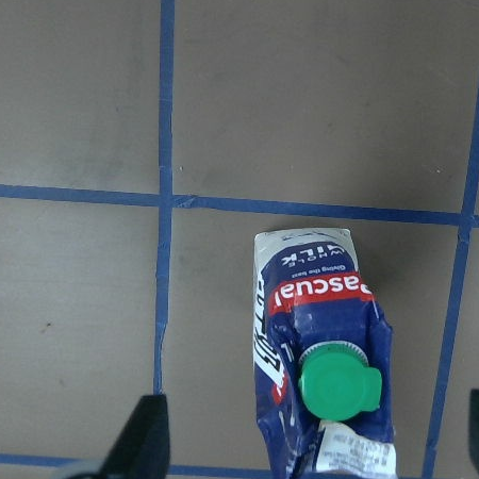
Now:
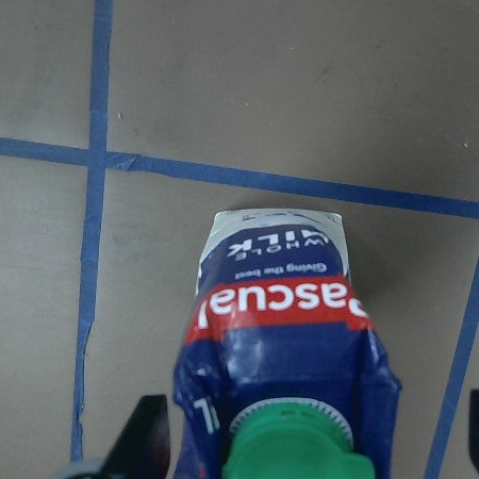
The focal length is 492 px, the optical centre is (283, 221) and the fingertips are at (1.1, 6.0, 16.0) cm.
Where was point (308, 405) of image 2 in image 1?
[342, 344]
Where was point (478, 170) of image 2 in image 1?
[449, 189]
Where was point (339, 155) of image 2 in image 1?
[344, 186]
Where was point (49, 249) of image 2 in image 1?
[132, 270]
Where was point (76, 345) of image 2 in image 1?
[154, 342]
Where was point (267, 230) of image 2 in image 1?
[304, 246]
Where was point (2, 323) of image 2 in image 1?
[97, 329]
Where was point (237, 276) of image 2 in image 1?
[293, 276]
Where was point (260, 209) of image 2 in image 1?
[290, 230]
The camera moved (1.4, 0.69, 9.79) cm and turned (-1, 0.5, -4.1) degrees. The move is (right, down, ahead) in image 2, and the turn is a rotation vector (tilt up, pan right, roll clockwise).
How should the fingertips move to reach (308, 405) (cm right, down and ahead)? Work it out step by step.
Same point in image 1: (342, 344)
Lens distortion: small
With the camera's turn undone = (342, 344) rotated by (1, -0.5, 4.1) degrees = (329, 339)
Parallax in y = 339 - 405 = -66 px
Pixels from centre = 339 - 221 = 118 px
Depth = (focal length · move down - pixels from centre · move ahead) / parallax = (492 · 0.69 - 118 · 9.79) / (-66) = (339.48 - 1155.22) / (-66) = -815.74 / (-66) = 12.4 cm
Right of the camera = (x - centre x) · depth / focal length = (308 - 283) · 12.4 / 492 = 0.6 cm
Down from the camera = (y - centre y) · depth / focal length = (405 - 221) · 12.4 / 492 = 4.6 cm
Offset = (right, down, depth) - fingertips = (0.6, 4.6, 12.4) - (1.1, 6.0, 16.0) = (-0.5, -1.4, -3.6) cm
Between the fingers? maybe
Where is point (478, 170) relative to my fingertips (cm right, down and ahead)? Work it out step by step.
Same point in image 1: (449, 189)
Lens distortion: small
With the camera's turn undone = (449, 189) rotated by (1, -0.5, 4.1) degrees = (447, 192)
Parallax in x = 447 - 478 = -31 px
Pixels from centre = 447 - 283 = 164 px
Depth = (focal length · move right - pixels from centre · move ahead) / parallax = (492 · 1.4 - 164 · 9.79) / (-31) = (688.8 - 1605.56) / (-31) = -916.76 / (-31) = 29.6 cm
Right of the camera = (x - centre x) · depth / focal length = (478 - 283) · 29.6 / 492 = 11.7 cm
Down from the camera = (y - centre y) · depth / focal length = (170 - 221) · 29.6 / 492 = -3.1 cm
Offset = (right, down, depth) - fingertips = (11.7, -3.1, 29.6) - (1.1, 6.0, 16.0) = (10.6, -9.1, 13.6) cm
Between the fingers? no
